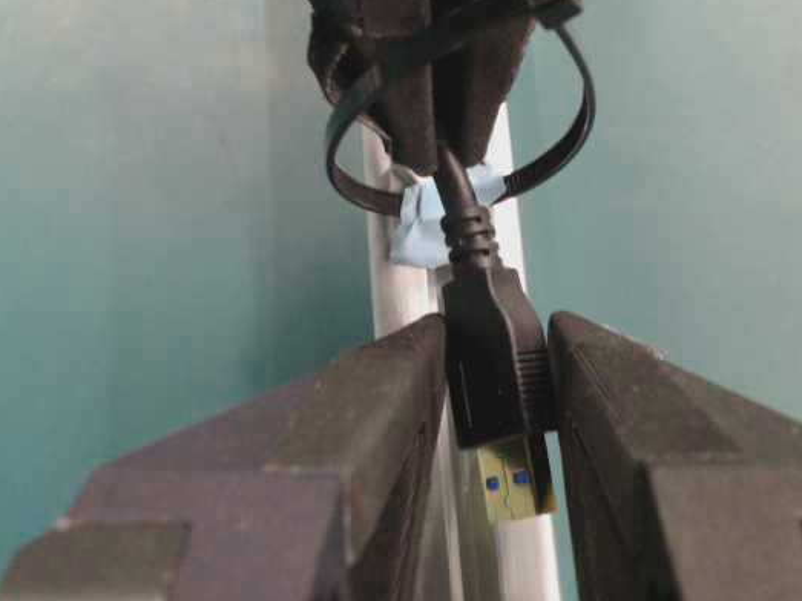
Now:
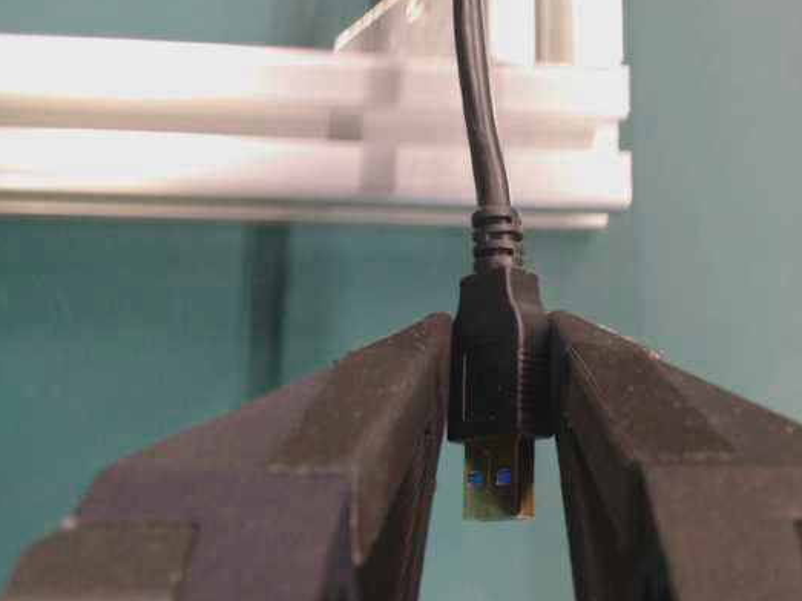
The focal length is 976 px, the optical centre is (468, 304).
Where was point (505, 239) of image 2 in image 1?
moved
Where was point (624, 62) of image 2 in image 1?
out of view
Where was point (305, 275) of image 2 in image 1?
out of view
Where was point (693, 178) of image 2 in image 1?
out of view
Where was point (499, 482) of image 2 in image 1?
moved
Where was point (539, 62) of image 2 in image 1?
out of view
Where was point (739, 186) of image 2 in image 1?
out of view
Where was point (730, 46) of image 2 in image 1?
out of view
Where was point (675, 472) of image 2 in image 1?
on the gripper
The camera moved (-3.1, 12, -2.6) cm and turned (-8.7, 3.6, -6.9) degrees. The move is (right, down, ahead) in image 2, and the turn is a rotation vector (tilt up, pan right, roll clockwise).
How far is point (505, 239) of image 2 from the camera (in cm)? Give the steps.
Same point in image 1: it moved, so can't triangulate
Depth by eye ≈ 16.0 cm
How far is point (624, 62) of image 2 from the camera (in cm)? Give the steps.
Same point in image 1: out of view, so can't triangulate
Depth by eye ≈ 22.9 cm
